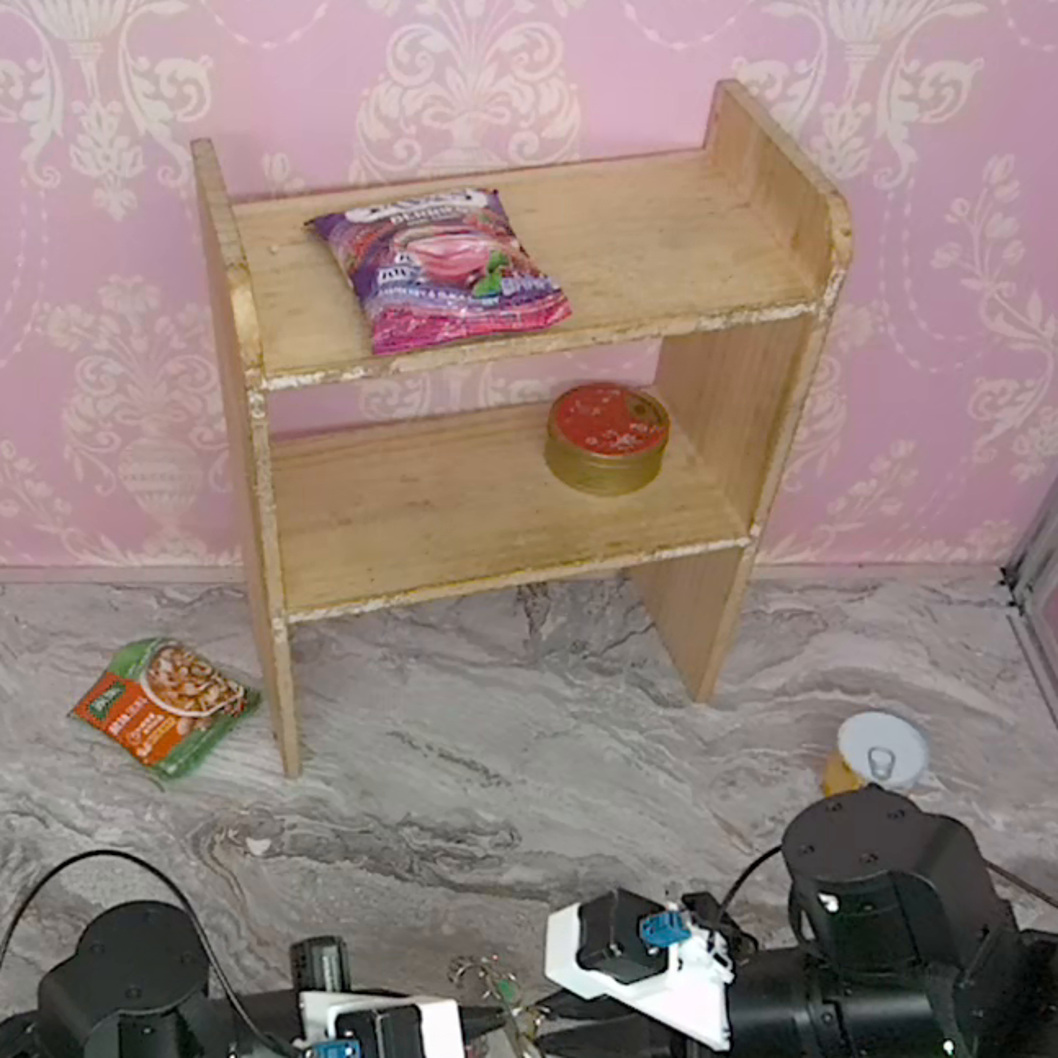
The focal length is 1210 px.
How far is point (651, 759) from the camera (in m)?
1.09
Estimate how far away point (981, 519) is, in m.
1.24
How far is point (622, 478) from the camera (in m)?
0.99
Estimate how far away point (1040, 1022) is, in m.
0.47
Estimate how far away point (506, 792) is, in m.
1.07
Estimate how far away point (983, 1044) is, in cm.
48.1
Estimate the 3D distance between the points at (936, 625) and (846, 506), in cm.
14.7
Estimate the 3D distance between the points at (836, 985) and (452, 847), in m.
0.52
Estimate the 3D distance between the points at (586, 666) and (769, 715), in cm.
17.4
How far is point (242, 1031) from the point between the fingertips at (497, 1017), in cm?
16.9
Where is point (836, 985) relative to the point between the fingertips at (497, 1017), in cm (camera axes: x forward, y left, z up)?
-9.1, -14.0, 3.9
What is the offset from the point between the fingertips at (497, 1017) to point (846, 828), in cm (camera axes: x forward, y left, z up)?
-12.8, -13.0, 11.2
